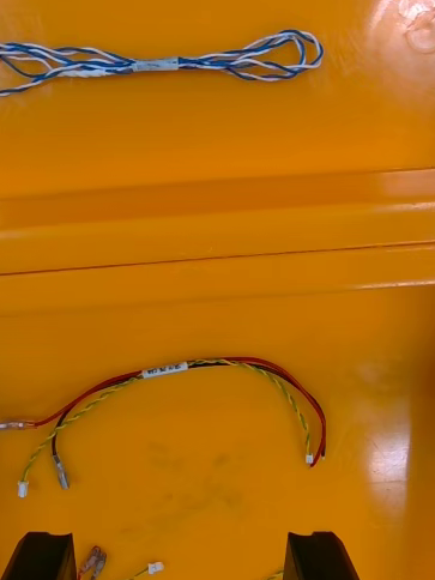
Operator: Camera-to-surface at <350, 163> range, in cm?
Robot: 22 cm
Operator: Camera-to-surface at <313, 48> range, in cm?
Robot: 20 cm
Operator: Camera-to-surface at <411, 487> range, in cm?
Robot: 28 cm
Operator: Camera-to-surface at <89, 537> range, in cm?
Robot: 27 cm
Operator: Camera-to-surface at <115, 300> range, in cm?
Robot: 16 cm
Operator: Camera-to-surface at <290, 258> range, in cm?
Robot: 16 cm
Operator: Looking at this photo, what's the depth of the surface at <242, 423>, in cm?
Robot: 25 cm
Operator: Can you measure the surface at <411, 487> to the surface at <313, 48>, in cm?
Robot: 24 cm
